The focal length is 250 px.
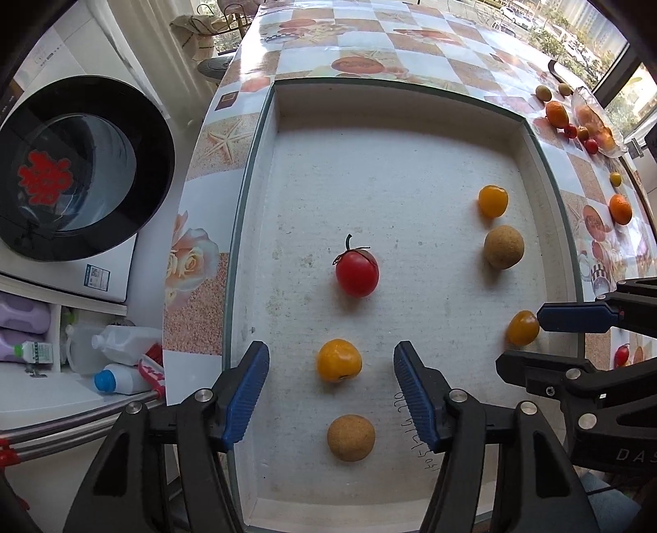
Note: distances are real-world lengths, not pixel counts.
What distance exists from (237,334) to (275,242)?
5.9 cm

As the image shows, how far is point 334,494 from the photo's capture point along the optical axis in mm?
113

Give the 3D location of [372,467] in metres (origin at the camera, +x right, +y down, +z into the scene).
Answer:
(0.024, 0.109, 0.116)

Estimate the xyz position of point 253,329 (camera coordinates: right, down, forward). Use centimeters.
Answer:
(-4.4, 2.8, 13.6)

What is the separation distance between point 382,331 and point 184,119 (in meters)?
1.205

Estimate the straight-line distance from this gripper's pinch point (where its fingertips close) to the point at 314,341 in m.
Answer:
0.009

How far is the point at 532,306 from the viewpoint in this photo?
134mm

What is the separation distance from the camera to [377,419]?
12.2 cm

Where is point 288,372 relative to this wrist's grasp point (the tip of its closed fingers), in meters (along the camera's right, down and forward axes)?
(-0.023, 0.016, 0.000)

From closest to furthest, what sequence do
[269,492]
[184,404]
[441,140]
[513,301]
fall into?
[184,404], [269,492], [513,301], [441,140]

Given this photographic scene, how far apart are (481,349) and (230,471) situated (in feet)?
0.506

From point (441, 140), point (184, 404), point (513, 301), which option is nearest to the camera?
point (184, 404)

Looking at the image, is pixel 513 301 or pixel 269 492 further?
pixel 513 301

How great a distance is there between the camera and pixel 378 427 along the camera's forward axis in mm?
121

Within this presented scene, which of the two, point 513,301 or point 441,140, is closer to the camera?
point 513,301

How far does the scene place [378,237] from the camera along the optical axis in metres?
0.144

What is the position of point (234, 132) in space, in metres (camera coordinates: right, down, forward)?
(-0.078, -0.120, 0.170)

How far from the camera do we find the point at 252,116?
173mm

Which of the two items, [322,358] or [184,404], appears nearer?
[184,404]

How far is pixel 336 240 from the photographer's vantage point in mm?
145

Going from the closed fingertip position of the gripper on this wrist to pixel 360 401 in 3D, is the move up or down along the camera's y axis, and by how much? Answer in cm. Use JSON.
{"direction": "down", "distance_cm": 3.1}

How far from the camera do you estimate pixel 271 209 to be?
0.495 feet

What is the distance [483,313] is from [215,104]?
0.282 metres

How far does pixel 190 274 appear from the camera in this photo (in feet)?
0.483

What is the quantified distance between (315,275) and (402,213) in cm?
6.5

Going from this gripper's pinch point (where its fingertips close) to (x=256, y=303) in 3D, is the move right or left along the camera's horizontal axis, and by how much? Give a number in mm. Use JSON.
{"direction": "left", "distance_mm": 42}

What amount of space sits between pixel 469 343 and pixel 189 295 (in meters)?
0.174
